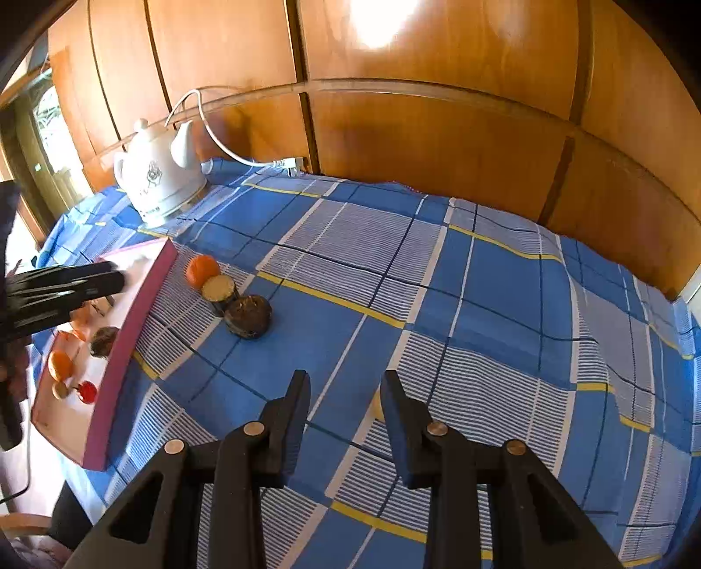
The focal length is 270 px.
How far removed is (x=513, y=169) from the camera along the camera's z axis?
0.280 metres

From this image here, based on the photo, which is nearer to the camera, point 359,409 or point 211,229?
point 359,409

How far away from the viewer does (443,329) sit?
223 mm

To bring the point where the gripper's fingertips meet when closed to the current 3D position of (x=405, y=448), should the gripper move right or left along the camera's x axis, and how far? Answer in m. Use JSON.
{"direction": "right", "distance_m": 0.018}

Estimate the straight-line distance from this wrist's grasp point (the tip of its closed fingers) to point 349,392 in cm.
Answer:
7.6

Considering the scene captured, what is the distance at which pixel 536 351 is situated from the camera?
0.199 metres

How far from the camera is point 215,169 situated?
1.586 feet

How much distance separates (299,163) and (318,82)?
148 mm

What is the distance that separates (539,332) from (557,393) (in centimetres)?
6.4

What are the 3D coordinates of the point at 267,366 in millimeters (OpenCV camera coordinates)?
(-66, 51, 216)

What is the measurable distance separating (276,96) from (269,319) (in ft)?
1.221

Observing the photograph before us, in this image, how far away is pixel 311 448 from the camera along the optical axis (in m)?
0.174

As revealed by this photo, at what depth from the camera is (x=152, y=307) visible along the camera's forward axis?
0.849 feet

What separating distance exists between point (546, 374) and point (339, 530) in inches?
8.26

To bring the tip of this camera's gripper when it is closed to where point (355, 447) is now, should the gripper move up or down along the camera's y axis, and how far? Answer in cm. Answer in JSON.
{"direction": "down", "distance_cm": 6.4}

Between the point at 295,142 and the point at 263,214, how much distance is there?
0.165m

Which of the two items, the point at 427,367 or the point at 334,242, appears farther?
the point at 334,242

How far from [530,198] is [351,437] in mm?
380

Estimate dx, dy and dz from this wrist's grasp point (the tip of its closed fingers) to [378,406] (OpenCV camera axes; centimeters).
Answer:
(2.4, 3.9, 6.2)

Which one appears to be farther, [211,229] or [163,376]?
[211,229]

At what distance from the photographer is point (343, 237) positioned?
0.997 feet

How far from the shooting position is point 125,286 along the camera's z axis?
11.37 inches

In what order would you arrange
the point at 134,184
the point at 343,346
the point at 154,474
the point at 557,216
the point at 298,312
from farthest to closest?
the point at 134,184
the point at 557,216
the point at 298,312
the point at 343,346
the point at 154,474

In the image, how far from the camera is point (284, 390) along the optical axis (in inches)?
8.00

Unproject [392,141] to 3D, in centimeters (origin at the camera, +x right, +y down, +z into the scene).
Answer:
(6.9, -23.9, 33.5)

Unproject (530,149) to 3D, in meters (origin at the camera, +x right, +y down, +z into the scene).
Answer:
(0.244, -0.205, 0.246)

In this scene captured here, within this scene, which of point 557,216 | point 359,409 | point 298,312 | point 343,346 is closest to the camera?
point 359,409
